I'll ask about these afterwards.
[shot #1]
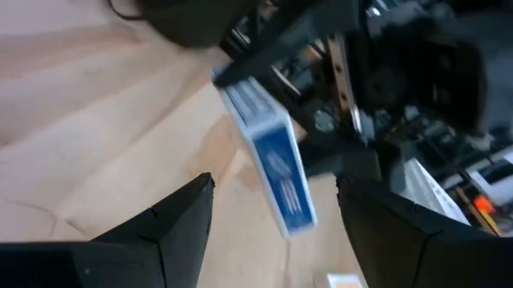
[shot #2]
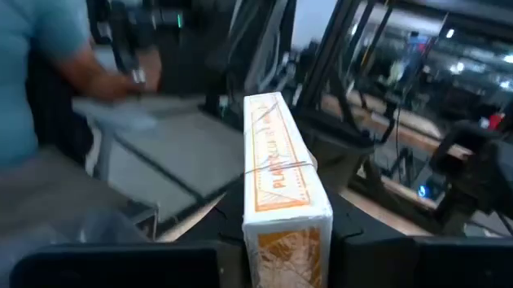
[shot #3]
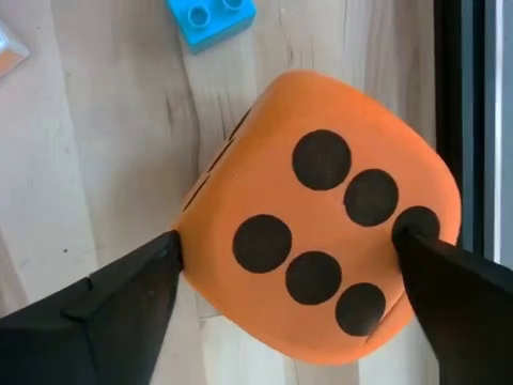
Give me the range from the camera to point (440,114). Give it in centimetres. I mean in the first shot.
14.8 centimetres
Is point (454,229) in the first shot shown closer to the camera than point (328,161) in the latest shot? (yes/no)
yes
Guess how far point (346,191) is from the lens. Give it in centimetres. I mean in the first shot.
9.6 centimetres
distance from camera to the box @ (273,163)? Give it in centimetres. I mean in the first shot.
10.4 centimetres
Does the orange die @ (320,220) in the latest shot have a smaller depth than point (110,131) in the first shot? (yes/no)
yes
